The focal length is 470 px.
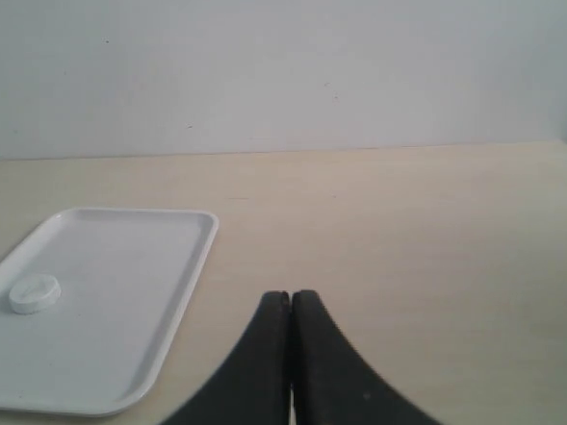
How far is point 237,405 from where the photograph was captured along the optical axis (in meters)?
0.07

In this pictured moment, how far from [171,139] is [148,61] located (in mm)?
115

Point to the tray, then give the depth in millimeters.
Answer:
(162, 319), 404 millimeters

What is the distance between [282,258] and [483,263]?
19.2 cm

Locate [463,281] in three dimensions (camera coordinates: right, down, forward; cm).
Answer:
(16.3, 6.2, 43.5)

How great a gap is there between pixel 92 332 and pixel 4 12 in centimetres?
44.5

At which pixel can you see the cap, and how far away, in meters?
[34, 294], 0.417 meters

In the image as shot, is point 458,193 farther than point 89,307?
Yes

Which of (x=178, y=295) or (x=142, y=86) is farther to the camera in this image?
(x=142, y=86)

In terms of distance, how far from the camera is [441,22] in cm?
60.0

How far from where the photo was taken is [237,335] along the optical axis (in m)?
0.39

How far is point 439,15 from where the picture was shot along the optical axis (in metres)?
0.59

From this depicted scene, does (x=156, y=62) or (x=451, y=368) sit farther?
(x=156, y=62)

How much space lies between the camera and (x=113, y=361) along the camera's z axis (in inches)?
14.50

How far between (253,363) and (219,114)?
24.13 inches

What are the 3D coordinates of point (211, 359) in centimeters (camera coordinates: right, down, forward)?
(-5.5, 11.1, 36.6)

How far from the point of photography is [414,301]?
0.41 metres

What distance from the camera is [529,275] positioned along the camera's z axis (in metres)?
0.44

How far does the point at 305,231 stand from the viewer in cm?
51.2
